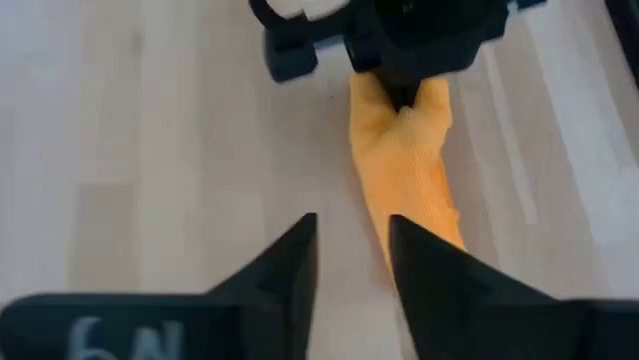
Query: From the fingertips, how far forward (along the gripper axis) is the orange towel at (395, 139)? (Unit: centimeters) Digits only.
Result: 15.1
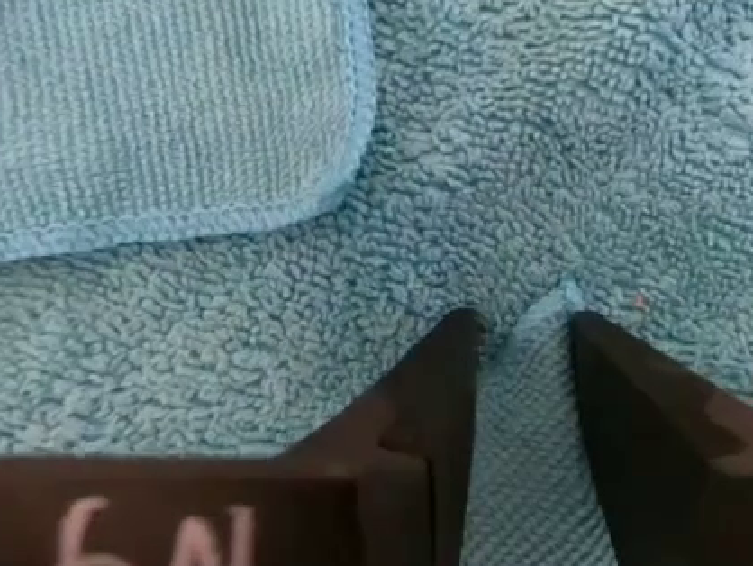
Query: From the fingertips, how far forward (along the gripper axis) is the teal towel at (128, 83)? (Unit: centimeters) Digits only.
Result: 1.1
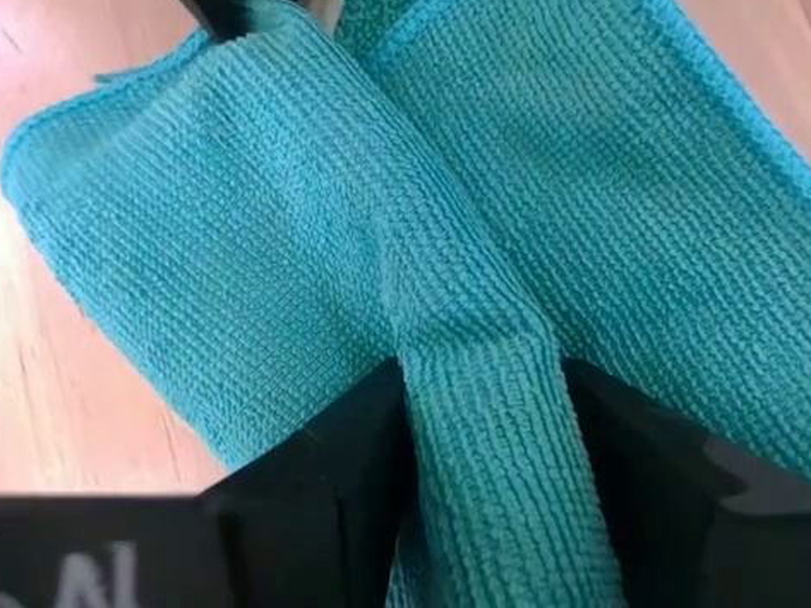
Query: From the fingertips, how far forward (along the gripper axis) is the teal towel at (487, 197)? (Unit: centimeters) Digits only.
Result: 1.5
